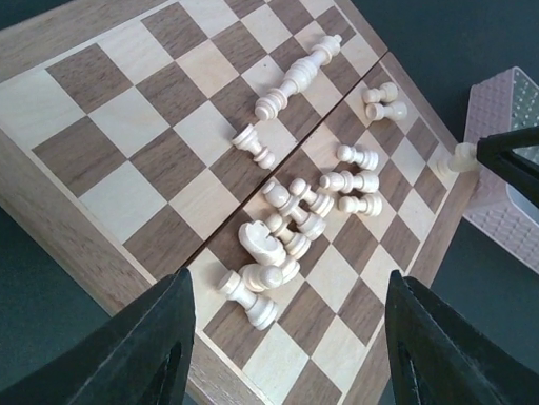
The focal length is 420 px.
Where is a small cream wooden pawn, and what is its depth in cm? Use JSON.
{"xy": [260, 307], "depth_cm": 21.0}
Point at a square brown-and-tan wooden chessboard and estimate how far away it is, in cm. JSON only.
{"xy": [99, 110], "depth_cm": 21.0}
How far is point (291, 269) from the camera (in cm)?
22.4
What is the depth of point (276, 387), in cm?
21.6
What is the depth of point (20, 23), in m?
0.203
